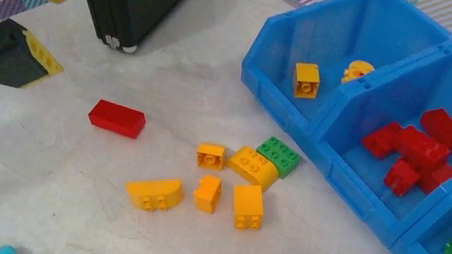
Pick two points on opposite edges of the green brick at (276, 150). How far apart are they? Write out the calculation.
Actual size ≈ 5.2 cm
Endpoints: (267, 140), (293, 170)
Apparent size = √((293 - 267)² + (170 - 140)²) = 40 px
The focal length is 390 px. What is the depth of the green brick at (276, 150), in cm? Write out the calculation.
Depth = focal length × actual size / apparent size = 390 × 5.2 / 40 = 50.7 cm
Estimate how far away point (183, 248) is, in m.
0.43
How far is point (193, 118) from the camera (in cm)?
54.2
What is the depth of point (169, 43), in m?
0.63
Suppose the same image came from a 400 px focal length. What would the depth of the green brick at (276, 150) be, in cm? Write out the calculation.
Depth = focal length × actual size / apparent size = 400 × 5.2 / 40 = 52.0 cm
